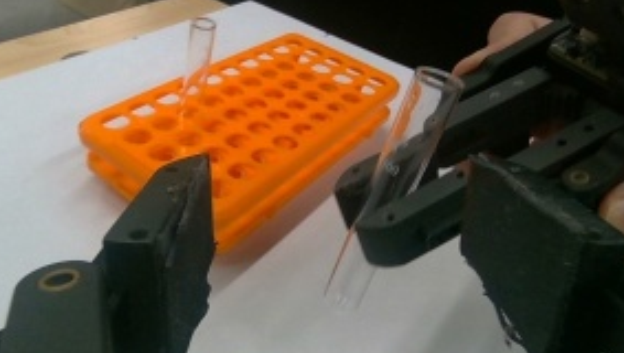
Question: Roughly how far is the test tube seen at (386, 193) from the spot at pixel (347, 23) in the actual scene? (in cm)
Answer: 118.4 centimeters

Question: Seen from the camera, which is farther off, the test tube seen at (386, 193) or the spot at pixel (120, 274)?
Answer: the test tube seen at (386, 193)

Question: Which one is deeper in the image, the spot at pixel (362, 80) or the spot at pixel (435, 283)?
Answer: the spot at pixel (362, 80)

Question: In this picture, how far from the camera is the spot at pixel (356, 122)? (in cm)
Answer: 37.3 centimeters

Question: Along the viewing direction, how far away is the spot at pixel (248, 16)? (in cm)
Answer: 59.9 centimeters

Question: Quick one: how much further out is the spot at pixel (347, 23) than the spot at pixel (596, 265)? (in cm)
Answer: 119.4 centimeters

